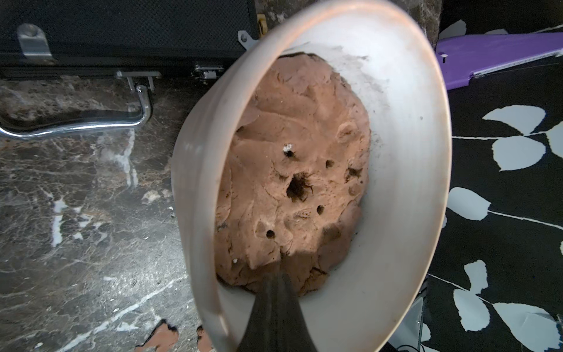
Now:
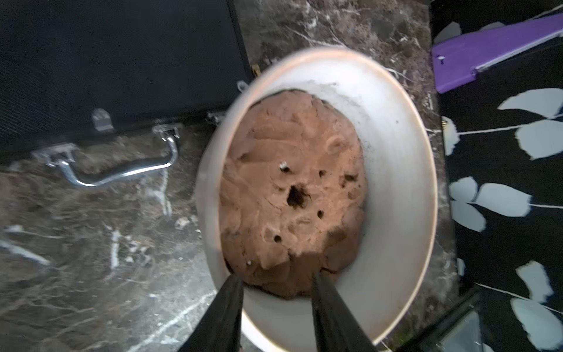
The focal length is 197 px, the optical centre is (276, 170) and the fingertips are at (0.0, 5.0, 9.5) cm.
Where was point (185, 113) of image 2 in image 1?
[163, 58]
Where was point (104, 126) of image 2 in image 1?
[38, 51]
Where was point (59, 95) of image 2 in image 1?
out of view
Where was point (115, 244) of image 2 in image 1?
[58, 216]
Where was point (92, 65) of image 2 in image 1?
out of view
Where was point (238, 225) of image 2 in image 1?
[226, 215]
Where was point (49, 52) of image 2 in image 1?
out of view
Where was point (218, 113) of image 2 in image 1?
[208, 67]
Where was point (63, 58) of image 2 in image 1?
out of view
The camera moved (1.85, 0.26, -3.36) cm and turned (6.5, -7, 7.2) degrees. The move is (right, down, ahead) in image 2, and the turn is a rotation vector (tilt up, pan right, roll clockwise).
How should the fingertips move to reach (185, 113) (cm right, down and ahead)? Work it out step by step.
Same point in image 1: (163, 58)
Lens distortion: small, but non-square pixels can throw off triangulation
Depth by eye ≈ 19.8 cm
Right of the camera ≈ -9.1 cm
Down from the camera ≈ -5.3 cm
Offset = (right, down, depth) − fingertips = (-9.1, -5.3, 19.8) − (0.0, 5.0, 9.5) = (-9.1, -10.3, 10.3) cm
Between the fingers? no
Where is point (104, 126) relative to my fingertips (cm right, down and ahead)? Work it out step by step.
Same point in image 1: (38, 51)
Lens distortion: small, but non-square pixels can throw off triangulation
Depth by eye ≈ 16.8 cm
Right of the camera ≈ -14.6 cm
Down from the camera ≈ -3.6 cm
Offset = (right, down, depth) − fingertips = (-14.6, -3.6, 16.8) − (0.0, 5.0, 9.5) = (-14.6, -8.6, 7.3) cm
Between the fingers? no
